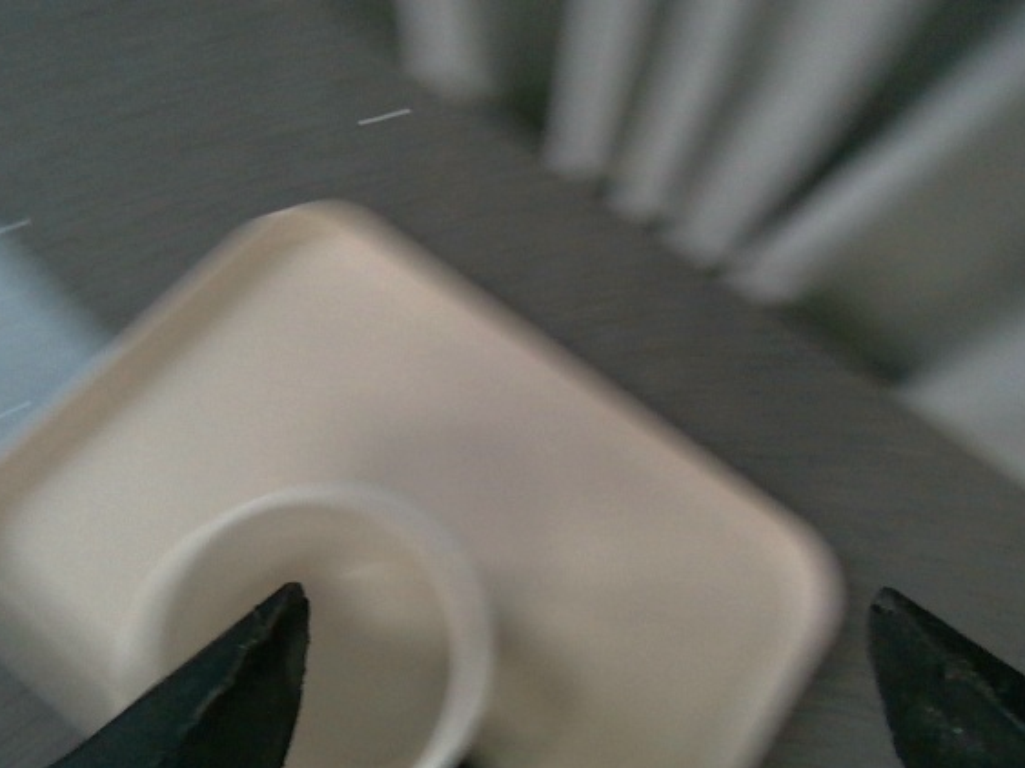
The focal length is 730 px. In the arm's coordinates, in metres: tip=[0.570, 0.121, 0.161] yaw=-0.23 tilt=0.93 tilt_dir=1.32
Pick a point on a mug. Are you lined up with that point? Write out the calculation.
Mug: pixel (403, 623)
Where the gripper would land if it went straight down: (534, 703)
Error right in the image ≈ -0.052 m
Error up in the image ≈ 0.029 m
Image right, in the arm's axes = (cos(yaw), sin(yaw)) = (cos(-0.23), sin(-0.23)) = (0.974, -0.228)
Image up, in the arm's axes = (-sin(yaw), cos(yaw)) = (0.228, 0.974)
Move = error right · image right + error up · image up = -0.052 · (0.974, -0.228) + 0.029 · (0.228, 0.974) = (-0.044, 0.040) m
Goal = tip + move = (0.570, 0.121) + (-0.044, 0.040) = (0.526, 0.161) m
Length of the move = √((-0.044)² + 0.040²) = 0.059 m
Lined up (within 0.02 m)? 0.059 ≥ 0.02, so no
